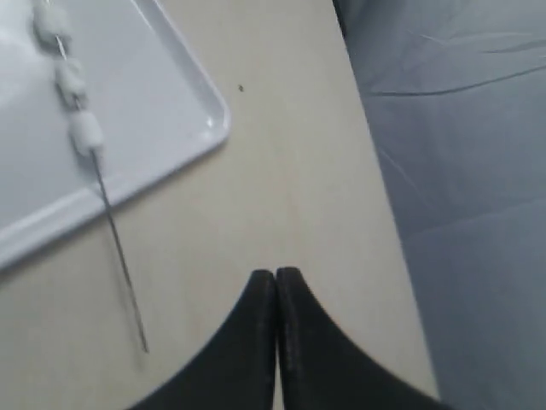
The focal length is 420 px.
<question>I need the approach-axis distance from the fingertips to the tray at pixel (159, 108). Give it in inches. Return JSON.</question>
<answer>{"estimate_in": 9.4}</answer>
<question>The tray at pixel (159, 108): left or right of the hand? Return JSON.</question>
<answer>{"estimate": "left"}</answer>
